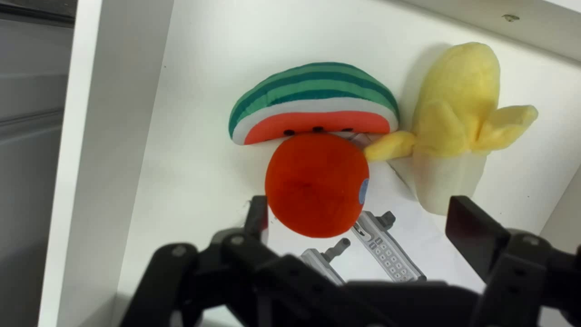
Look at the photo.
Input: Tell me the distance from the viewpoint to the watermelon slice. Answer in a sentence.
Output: It's about 231 mm away.
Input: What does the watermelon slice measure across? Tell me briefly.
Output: Maybe 49 mm.
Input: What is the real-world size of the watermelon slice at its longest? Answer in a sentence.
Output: I'd say 119 mm.
